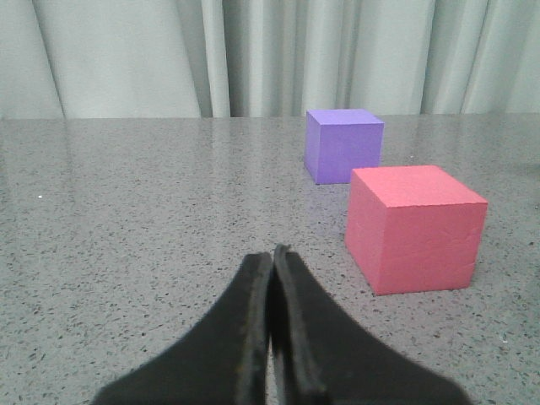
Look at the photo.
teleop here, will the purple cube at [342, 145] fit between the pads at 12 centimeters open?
Yes.
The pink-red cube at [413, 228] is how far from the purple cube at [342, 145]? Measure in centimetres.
16.6 centimeters.
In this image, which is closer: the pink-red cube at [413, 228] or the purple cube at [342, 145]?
The pink-red cube.
